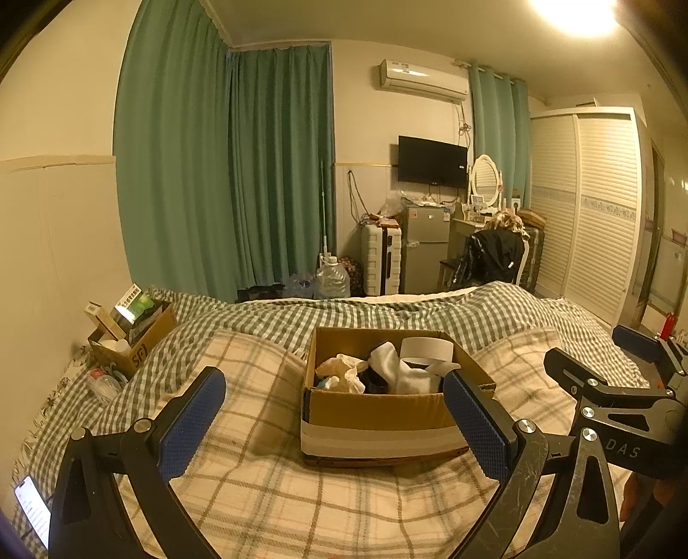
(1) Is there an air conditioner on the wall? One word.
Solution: Yes
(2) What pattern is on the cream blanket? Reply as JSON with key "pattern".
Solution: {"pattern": "plaid"}
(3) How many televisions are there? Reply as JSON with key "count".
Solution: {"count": 1}
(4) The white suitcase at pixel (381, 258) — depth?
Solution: About 2.05 m.
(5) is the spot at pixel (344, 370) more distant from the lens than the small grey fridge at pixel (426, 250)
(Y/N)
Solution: N.
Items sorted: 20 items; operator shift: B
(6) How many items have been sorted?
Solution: 20 items have been sorted.
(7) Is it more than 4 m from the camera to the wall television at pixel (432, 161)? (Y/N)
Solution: N.
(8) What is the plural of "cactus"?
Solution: The plural of "cactus" is "cacti" or "cactuses".
